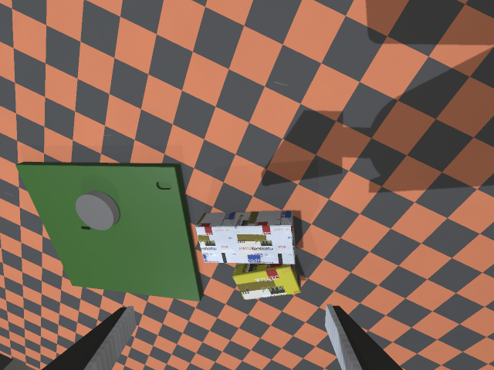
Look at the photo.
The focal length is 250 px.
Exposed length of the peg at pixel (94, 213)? 0.9 cm.
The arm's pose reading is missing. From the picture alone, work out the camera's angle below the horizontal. 63°.
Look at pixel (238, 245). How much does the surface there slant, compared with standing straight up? 90°.
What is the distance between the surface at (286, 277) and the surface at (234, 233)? 7.0 cm.
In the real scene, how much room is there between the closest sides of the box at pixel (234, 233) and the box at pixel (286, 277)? 0.8 cm.
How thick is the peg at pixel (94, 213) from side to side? 4.2 cm.
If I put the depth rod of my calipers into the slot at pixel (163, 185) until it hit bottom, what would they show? 0.3 cm.
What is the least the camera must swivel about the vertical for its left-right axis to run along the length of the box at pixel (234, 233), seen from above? 9°.
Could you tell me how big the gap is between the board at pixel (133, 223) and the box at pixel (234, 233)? 1.7 cm.
